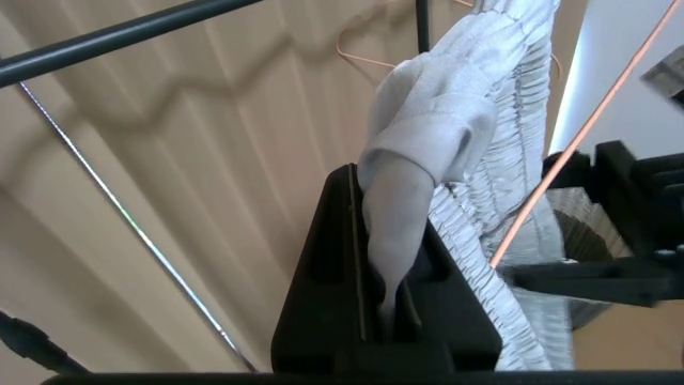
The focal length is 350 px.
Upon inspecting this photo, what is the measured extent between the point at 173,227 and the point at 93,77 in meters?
0.294

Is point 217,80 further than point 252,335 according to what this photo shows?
No

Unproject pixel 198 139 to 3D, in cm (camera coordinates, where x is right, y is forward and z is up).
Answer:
(-25.7, 64.8, 9.6)

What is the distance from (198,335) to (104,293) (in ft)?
0.838

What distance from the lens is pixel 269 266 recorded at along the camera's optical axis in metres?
0.922

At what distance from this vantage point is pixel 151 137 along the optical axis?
0.633 m

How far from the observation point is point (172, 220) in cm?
69.1

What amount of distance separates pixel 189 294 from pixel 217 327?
6.04 inches

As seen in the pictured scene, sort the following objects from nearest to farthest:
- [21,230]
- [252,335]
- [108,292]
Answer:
[21,230] → [108,292] → [252,335]

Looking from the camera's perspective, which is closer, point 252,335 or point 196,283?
point 196,283

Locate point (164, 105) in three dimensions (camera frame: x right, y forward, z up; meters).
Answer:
(-0.298, 0.602, 0.148)

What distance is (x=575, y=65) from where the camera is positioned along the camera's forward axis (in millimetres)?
1208

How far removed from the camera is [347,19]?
72.8cm

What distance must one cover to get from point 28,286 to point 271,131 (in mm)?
520

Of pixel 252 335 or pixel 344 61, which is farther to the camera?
pixel 252 335

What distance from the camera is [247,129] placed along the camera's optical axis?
0.731 metres

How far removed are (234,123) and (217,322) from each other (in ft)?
1.678

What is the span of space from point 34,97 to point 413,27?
71.4cm

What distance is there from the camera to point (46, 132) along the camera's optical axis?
1.679 feet

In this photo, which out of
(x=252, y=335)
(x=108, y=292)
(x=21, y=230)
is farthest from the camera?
(x=252, y=335)

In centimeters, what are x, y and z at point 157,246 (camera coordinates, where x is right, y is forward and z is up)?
(-35.2, 68.6, -10.7)

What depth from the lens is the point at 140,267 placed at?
711 millimetres

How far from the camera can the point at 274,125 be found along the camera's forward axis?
2.444ft
